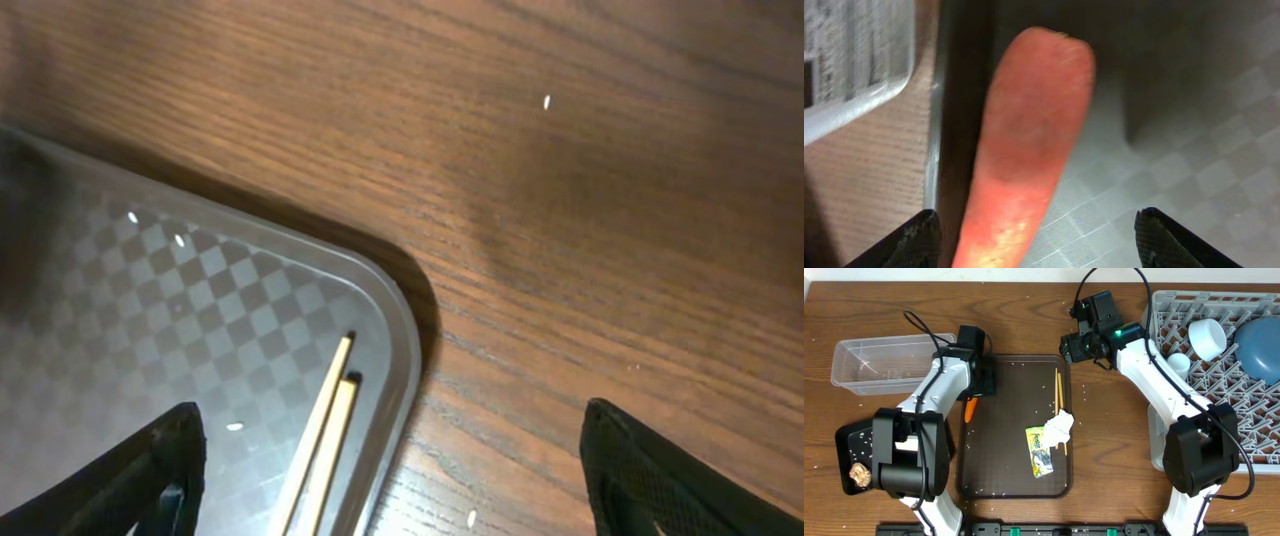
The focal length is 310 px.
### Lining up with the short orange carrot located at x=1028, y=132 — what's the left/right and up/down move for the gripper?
Left: 2 millimetres and up: 30 millimetres

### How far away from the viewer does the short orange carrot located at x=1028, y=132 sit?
86 millimetres

